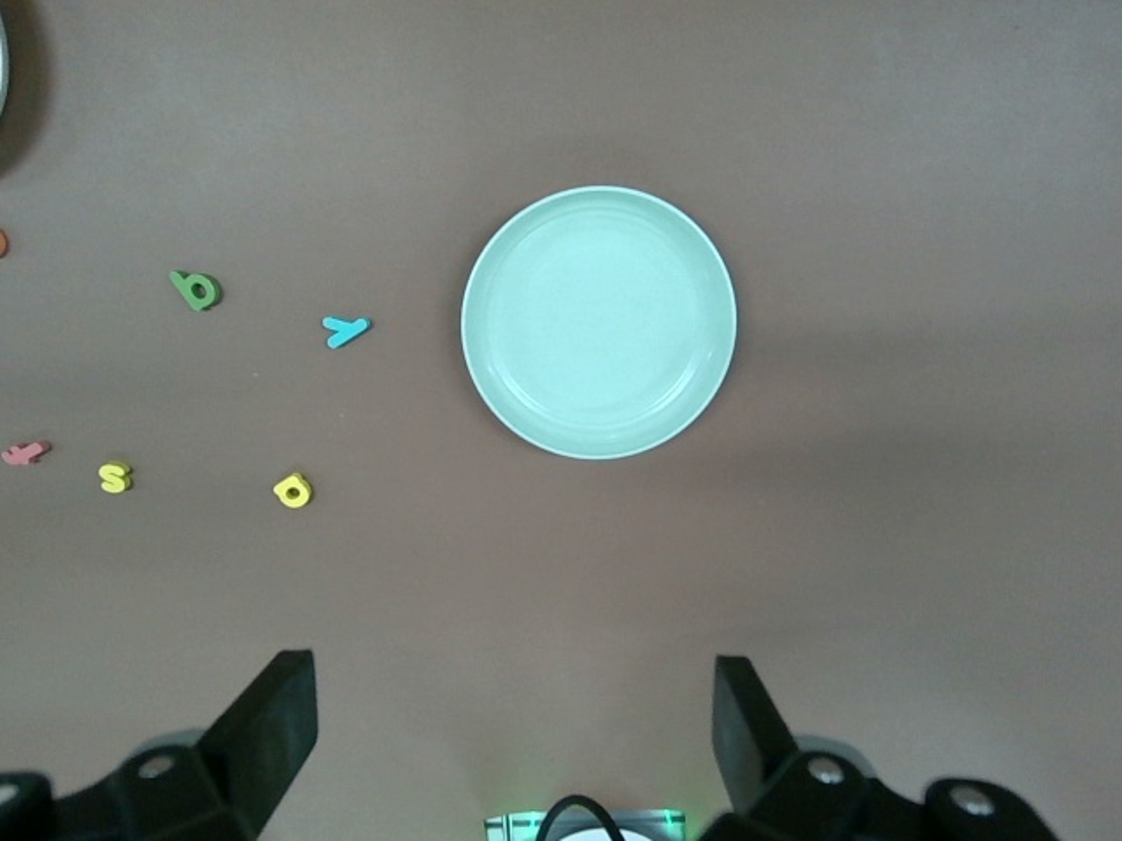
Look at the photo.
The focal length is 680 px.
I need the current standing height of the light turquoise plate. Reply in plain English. It's 2.0 cm tall.
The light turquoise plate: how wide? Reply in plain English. I'd put it at 19.7 cm.
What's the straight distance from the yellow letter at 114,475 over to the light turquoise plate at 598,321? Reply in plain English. Just about 40.6 cm.
